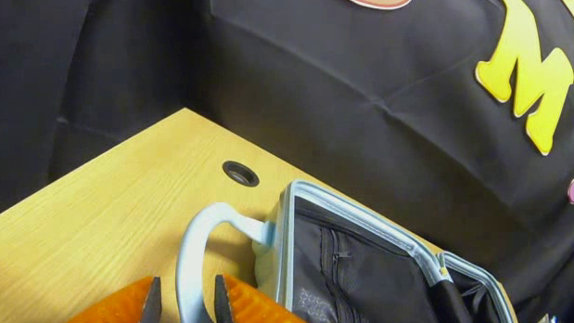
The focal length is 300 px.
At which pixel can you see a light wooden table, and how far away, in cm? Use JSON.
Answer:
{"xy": [44, 262], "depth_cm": 11.7}

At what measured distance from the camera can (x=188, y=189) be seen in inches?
10.78

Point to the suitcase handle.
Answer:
(195, 270)

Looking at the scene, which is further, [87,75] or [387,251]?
[87,75]

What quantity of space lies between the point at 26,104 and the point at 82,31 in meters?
0.17

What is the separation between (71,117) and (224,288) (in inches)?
19.85

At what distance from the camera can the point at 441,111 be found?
1.574 feet

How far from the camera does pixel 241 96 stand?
465mm

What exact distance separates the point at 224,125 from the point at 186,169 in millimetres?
196

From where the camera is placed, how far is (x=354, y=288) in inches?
8.41

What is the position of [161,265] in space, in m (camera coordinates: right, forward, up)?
(-0.082, 0.179, -0.084)

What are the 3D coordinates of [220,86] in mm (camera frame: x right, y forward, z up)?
(-105, 458, 139)

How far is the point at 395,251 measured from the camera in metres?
0.29

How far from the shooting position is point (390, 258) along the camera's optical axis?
0.27m

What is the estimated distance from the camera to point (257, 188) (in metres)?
0.36

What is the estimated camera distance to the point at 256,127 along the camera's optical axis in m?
0.49

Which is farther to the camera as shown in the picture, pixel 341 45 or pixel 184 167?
pixel 341 45

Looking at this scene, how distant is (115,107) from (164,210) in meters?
0.34

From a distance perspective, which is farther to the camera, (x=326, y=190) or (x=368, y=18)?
(x=368, y=18)
